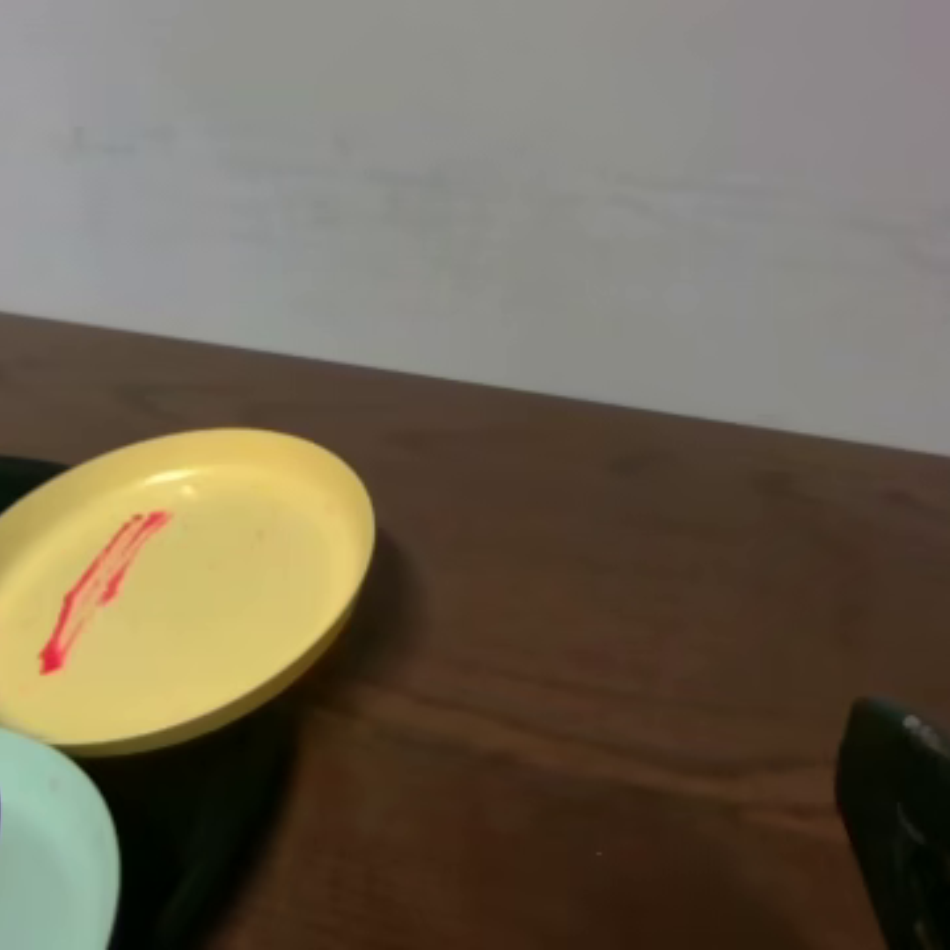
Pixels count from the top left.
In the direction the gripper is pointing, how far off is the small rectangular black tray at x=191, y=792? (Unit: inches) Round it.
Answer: 6
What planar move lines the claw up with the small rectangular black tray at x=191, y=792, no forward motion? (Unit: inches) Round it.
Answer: 3 to the left, 6 down
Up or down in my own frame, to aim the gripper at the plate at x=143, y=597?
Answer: down
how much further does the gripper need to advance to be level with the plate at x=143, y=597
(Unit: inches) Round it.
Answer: 9
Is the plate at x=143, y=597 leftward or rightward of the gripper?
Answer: left
